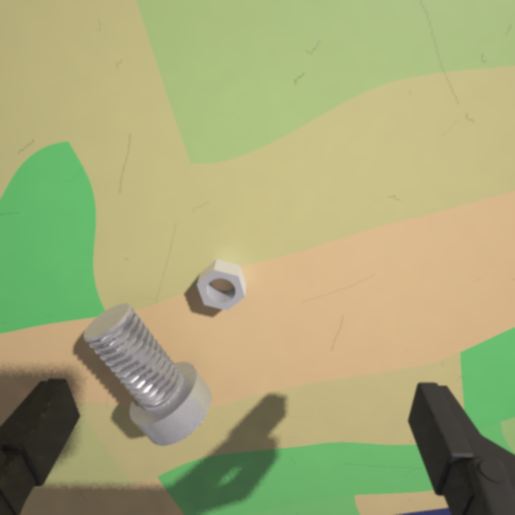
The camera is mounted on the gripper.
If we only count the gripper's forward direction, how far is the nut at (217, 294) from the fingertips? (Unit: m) 0.04m
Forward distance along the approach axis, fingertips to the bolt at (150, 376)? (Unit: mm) 24mm
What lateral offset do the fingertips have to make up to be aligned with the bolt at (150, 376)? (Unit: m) left 0.04m
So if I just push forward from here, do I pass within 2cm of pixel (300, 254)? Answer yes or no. no
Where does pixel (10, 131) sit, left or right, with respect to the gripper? left
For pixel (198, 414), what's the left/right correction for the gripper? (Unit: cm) left 2cm
